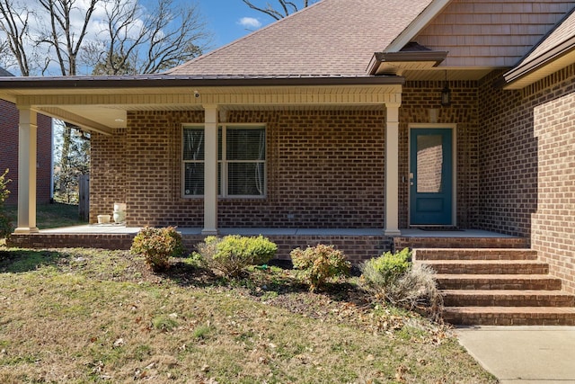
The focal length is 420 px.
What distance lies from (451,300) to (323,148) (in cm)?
439

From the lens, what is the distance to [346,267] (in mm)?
5852

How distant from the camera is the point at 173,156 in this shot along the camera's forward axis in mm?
9180

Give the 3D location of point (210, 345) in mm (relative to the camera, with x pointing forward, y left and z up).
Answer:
(4195, 776, -1552)

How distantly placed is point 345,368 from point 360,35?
777 centimetres

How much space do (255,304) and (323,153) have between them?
454 cm

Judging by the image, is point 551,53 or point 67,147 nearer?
point 551,53

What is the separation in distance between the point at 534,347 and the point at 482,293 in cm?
120

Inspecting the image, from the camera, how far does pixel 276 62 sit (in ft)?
27.4

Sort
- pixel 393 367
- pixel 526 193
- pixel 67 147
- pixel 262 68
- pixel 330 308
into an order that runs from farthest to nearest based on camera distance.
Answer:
pixel 67 147 → pixel 262 68 → pixel 526 193 → pixel 330 308 → pixel 393 367

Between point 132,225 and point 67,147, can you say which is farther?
point 67,147

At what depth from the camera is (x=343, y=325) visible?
15.7 feet

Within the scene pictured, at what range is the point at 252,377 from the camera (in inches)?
145

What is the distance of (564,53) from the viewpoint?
5344 mm

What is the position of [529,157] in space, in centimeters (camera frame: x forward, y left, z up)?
(667, -389, 55)

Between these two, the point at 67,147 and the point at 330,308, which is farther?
the point at 67,147

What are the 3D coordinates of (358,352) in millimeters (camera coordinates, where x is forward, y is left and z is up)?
(4168, -708, -1605)

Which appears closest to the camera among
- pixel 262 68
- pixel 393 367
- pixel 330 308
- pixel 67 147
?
pixel 393 367

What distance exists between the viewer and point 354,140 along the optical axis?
895cm

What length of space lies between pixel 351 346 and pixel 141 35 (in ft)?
77.9

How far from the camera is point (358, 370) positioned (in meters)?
3.83

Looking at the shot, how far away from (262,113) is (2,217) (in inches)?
206

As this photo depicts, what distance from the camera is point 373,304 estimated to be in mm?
5441
